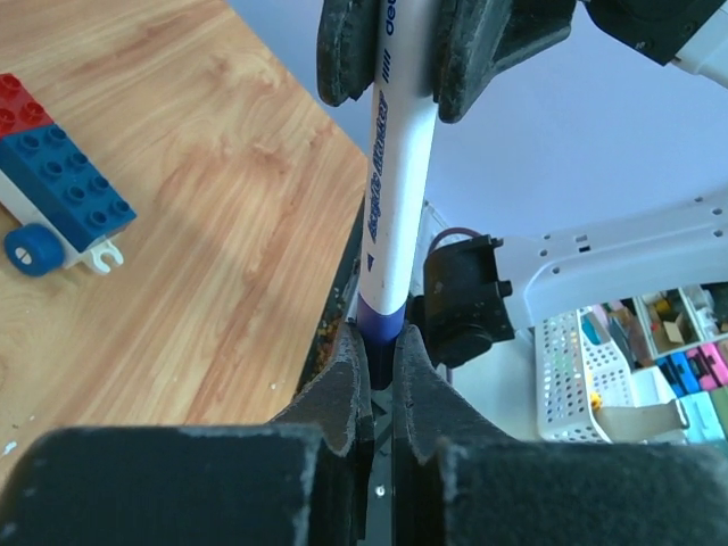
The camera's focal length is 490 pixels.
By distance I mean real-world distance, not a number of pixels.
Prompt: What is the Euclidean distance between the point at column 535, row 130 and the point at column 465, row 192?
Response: 13.0cm

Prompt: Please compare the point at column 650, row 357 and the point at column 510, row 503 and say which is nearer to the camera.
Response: the point at column 510, row 503

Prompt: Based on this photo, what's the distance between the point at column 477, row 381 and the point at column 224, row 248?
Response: 36.1cm

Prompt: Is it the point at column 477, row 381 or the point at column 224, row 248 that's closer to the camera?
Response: the point at column 224, row 248

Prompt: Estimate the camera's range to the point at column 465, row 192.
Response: 70.4cm

